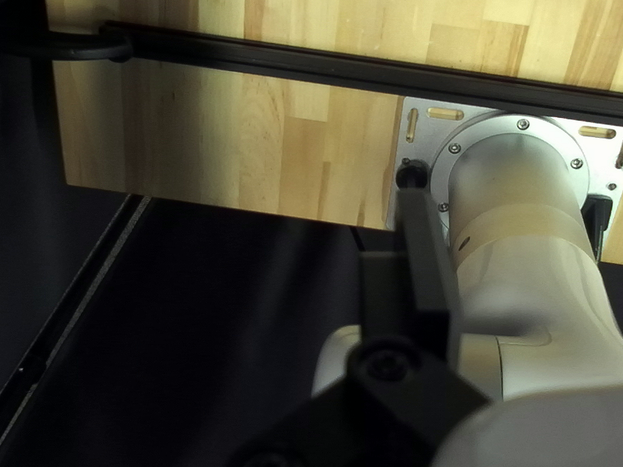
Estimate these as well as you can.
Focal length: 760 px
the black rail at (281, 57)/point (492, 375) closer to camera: point (492, 375)
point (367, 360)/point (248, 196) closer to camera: point (367, 360)
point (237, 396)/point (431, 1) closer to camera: point (431, 1)
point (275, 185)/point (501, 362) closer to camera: point (501, 362)
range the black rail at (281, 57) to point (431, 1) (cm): 12
